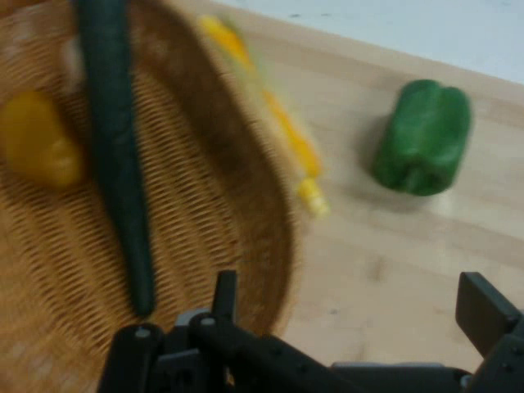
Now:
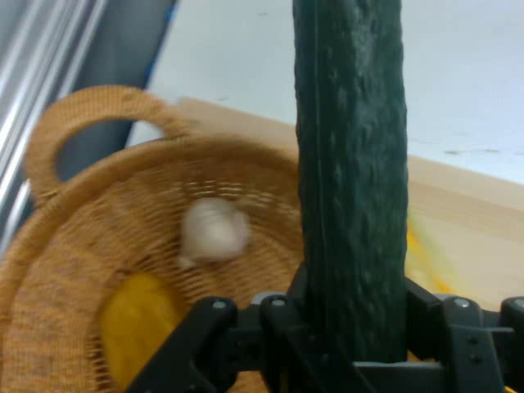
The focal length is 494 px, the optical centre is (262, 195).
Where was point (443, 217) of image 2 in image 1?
[284, 63]
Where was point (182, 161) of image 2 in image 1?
[62, 2]
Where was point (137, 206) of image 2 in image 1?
[26, 44]
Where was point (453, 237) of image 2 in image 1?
[290, 78]
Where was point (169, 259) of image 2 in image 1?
[56, 93]
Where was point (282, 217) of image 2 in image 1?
[150, 55]
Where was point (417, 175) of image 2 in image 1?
[267, 32]
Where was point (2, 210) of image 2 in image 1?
out of view
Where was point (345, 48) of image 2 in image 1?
out of view
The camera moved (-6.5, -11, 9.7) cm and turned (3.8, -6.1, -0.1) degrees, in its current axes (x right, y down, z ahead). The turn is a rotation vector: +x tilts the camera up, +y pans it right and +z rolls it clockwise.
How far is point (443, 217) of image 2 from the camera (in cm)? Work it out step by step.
Same point in image 1: (284, 63)
Lens distortion: small
Corrected for the turn = (284, 63) rotated by (-3.8, 6.1, 0.1) degrees = (337, 96)
Parallax in y = 96 - 217 = -121 px
Pixels from centre = 96 - 195 = -99 px
Depth = (focal length × move down - pixels from centre × move ahead) / parallax = (494 × (-11) - (-99) × 9.7) / (-121) = (-5434 - (-960.3)) / (-121) = -4473.7 / (-121) = 37.0 cm
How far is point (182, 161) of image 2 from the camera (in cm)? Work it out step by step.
Same point in image 1: (62, 2)
Lens distortion: small
Corrected for the turn = (62, 2) rotated by (-3.8, 6.1, 0.1) degrees = (125, 45)
Parallax in y = 45 - 161 = -116 px
Pixels from centre = 45 - 195 = -150 px
Depth = (focal length × move down - pixels from centre × move ahead) / parallax = (494 × (-11) - (-150) × 9.7) / (-116) = (-5434 - (-1455)) / (-116) = -3979 / (-116) = 34.3 cm
